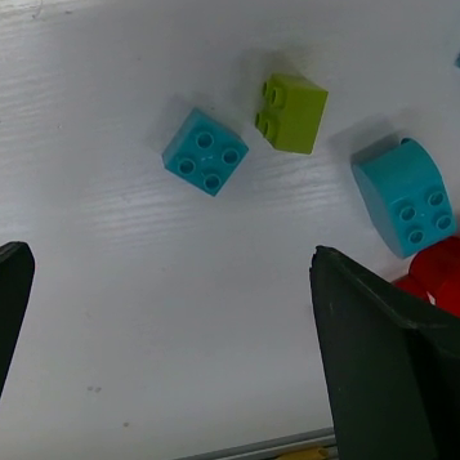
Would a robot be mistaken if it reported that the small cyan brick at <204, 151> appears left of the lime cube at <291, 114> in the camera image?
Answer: no
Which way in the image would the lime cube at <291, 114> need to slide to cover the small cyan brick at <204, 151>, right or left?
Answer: left
